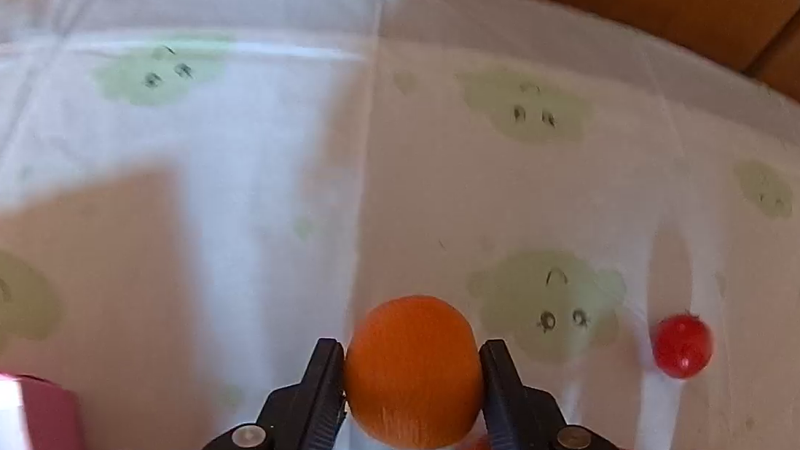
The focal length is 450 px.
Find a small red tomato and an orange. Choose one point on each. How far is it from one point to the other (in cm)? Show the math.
Small red tomato: pixel (681, 341), depth ≈ 14.2 cm
Orange: pixel (414, 387), depth ≈ 10.1 cm
Gap across the image ≈ 10.1 cm
Depth gap = 14.2 - 10.1 = 4.1 cm
Total distance = sqrt(gap across the image^2 + depth gap^2) = sqrt(10.1^2 + 4.1^2) = 10.9 cm
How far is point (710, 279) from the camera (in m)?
0.18
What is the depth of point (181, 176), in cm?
14.7
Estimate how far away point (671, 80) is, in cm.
23.6
